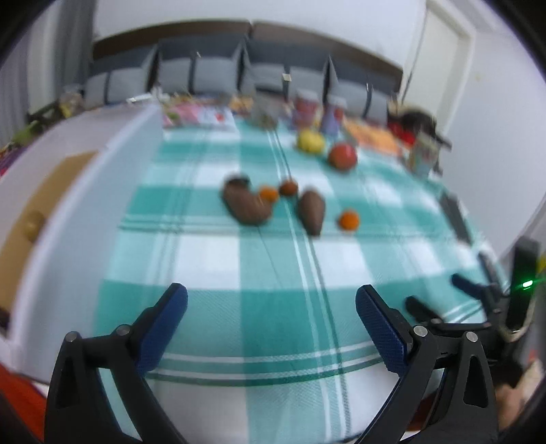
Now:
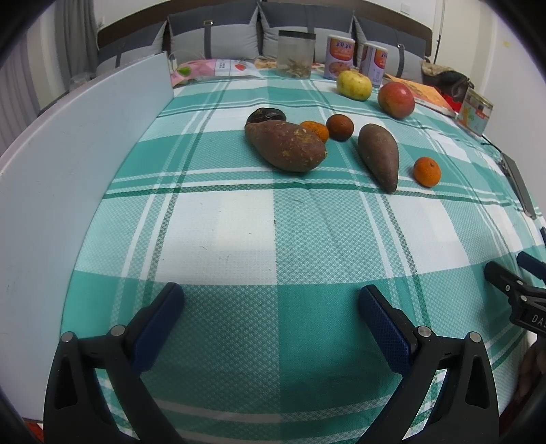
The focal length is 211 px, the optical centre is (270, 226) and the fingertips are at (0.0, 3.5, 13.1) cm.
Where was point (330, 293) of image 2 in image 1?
[269, 296]
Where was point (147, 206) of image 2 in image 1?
[156, 239]
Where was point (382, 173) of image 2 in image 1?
[310, 225]
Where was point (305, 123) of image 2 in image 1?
[261, 191]
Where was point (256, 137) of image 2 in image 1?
[229, 198]
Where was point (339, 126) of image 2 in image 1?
[286, 189]
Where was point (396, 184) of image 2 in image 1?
[320, 232]
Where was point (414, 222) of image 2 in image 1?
[329, 257]
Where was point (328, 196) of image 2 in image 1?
[272, 239]
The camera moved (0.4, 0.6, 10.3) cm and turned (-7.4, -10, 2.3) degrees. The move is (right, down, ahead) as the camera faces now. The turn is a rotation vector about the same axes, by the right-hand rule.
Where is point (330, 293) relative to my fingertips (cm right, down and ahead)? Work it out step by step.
Same point in image 1: (269, 296)
Lens distortion: small
Corrected for the turn = (269, 296) rotated by (7.4, 10, -2.3) degrees = (308, 267)
Parallax in y = 267 - 293 = -26 px
Pixels from centre = 267 - 226 = 41 px
Depth = (focal length * move down - pixels from centre * move ahead) / parallax = (211 * 0.6 - 41 * 10.3) / (-26) = (126.6 - 422.3) / (-26) = -295.7 / (-26) = 11.4 cm
Right of the camera ≈ 3.4 cm
Down from the camera ≈ 3.9 cm
From the fingertips = (right, down, depth) - fingertips = (3.4, 3.9, 11.4) - (0.0, 3.5, 13.1) = (3.4, 0.4, -1.7) cm
Would the fingertips close on that exact spot? maybe
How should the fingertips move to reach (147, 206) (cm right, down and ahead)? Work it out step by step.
Same point in image 1: (156, 239)
Lens distortion: large, but it has little effect on this depth
Corrected for the turn = (156, 239) rotated by (7.4, 10, -2.3) degrees = (200, 215)
Parallax in x = 200 - 147 = 53 px
Pixels from centre = 200 - 270 = -70 px
Depth = (focal length * move right - pixels from centre * move ahead) / parallax = (211 * 0.4 - (-70) * 10.3) / 53 = (84.4 - (-721)) / 53 = 805.4 / 53 = 15.2 cm
Right of the camera ≈ -10.1 cm
Down from the camera ≈ -1.6 cm
From the fingertips = (right, down, depth) - fingertips = (-10.1, -1.6, 15.2) - (0.0, 3.5, 13.1) = (-10.1, -5.1, 2.1) cm
Would the fingertips close on that exact spot? no
